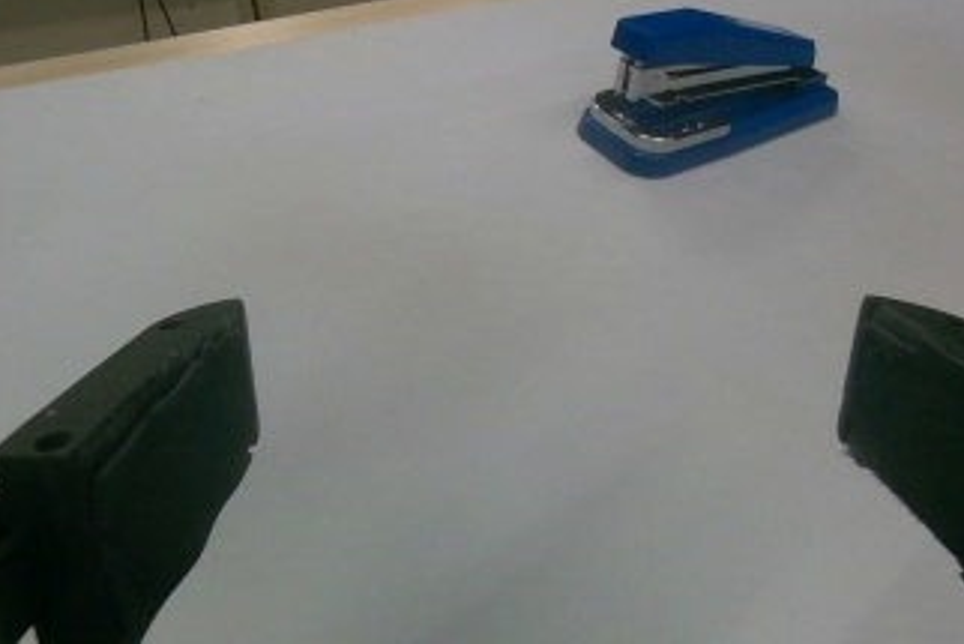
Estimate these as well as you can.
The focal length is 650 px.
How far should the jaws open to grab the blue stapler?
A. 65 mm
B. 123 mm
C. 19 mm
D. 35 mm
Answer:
A.
